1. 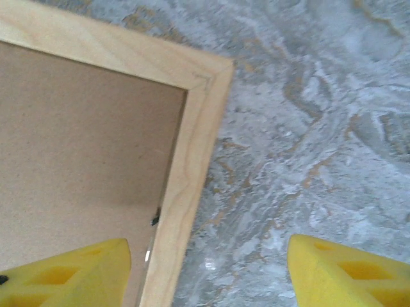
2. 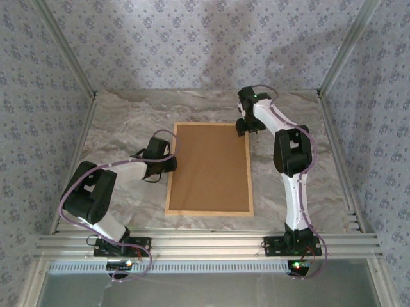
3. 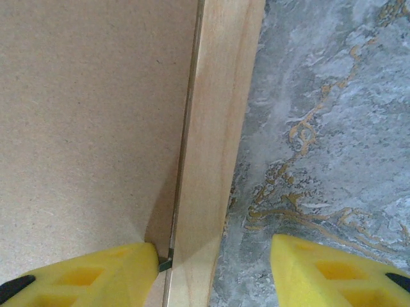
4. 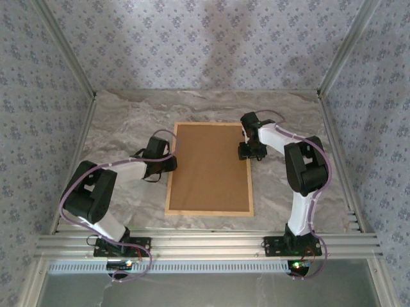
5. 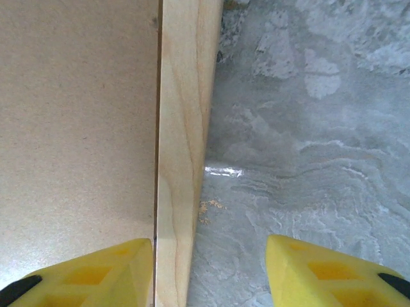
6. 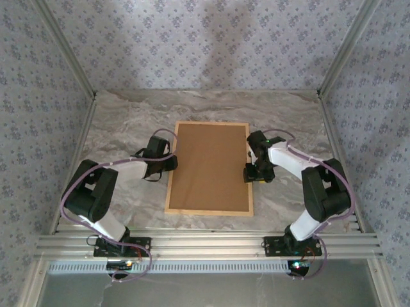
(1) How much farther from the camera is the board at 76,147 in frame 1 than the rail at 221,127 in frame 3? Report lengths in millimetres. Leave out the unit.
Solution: 29
